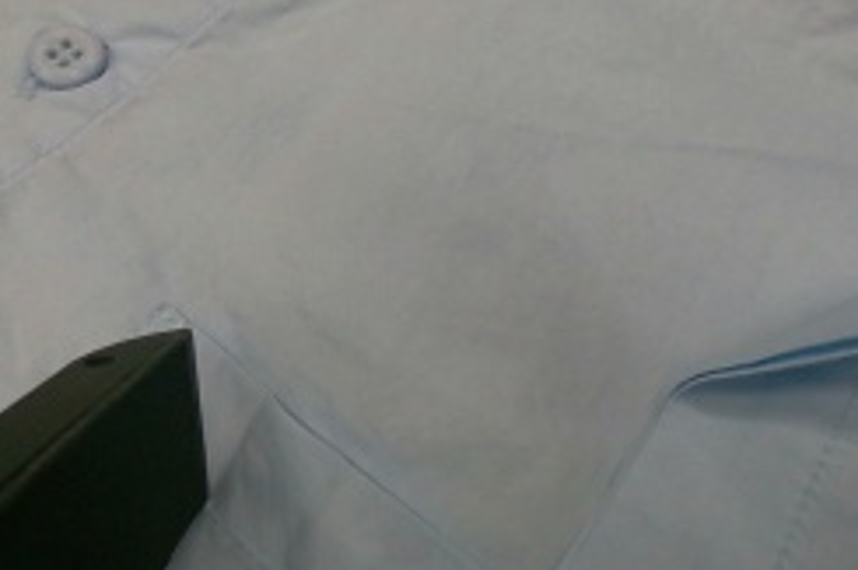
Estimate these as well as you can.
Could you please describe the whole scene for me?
A pale, light blue or greyish piece of clothing, which looks like a shirt, fills most of the view, with a round four-hole button at the upper left. Seams and folds run across the lower part of the fabric. A dark, angular piece, likely part of the gripper, enters from the lower left.

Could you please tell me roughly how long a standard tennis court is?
A standard tennis court is about 23.8 metres (78 feet) long.

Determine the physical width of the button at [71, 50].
0.012 meters

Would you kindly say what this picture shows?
It shows a close-up of a pale buttoned garment with seams and folds, and a dark gripper-like part at the lower left edge.

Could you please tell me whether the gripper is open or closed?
Can't tell from this view

